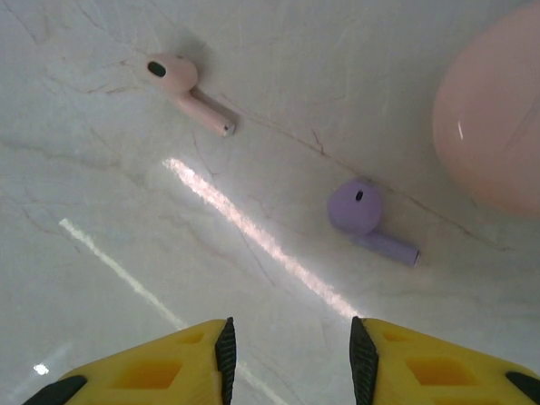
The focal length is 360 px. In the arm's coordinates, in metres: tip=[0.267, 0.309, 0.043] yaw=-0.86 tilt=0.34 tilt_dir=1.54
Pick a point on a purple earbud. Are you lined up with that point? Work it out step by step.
Purple earbud: at (356, 204)
Where the gripper would land: (314, 283)
Offset right in the image ≈ 0.014 m
Offset up in the image ≈ 0.032 m
Image right, in the arm's axes = (cos(yaw), sin(yaw)) = (cos(-0.86), sin(-0.86)) = (0.652, -0.758)
Image up, in the arm's axes = (-sin(yaw), cos(yaw)) = (0.758, 0.652)
Move = offset right × image right + offset up × image up = 0.014 × (0.652, -0.758) + 0.032 × (0.758, 0.652) = (0.033, 0.010) m
Goal = tip + move = (0.267, 0.309) + (0.033, 0.010) = (0.300, 0.319) m
Length of the move = √(0.033² + 0.010²) = 0.034 m
Lined up (within 0.02 m)? 0.034 ≥ 0.02, so no
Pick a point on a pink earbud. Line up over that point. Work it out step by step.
Pink earbud: at (172, 73)
Where the gripper would land: (314, 283)
Offset right in the image ≈ -0.039 m
Offset up in the image ≈ 0.069 m
Image right, in the arm's axes = (cos(yaw), sin(yaw)) = (cos(-0.86), sin(-0.86)) = (0.652, -0.758)
Image up, in the arm's axes = (-sin(yaw), cos(yaw)) = (0.758, 0.652)
Move = offset right × image right + offset up × image up = -0.039 × (0.652, -0.758) + 0.069 × (0.758, 0.652) = (0.027, 0.075) m
Goal = tip + move = (0.267, 0.309) + (0.027, 0.075) = (0.294, 0.384) m
Length of the move = √(0.027² + 0.075²) = 0.080 m
Lined up before moving (within 0.02 m)? 0.080 ≥ 0.02, so no
